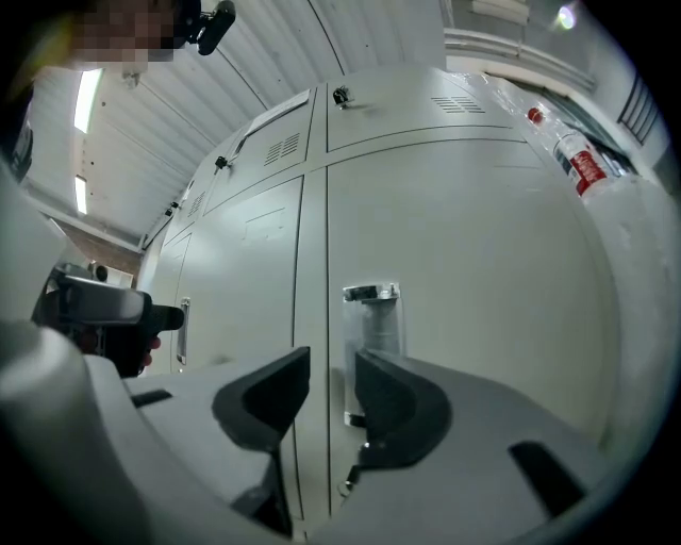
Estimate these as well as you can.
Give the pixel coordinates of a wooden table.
I can't see the wooden table here.
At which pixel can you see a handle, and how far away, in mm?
x=372, y=315, 109 mm
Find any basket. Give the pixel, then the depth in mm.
I don't see any basket in this image.
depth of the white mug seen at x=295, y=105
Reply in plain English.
I can't tell, because I don't see any white mug.
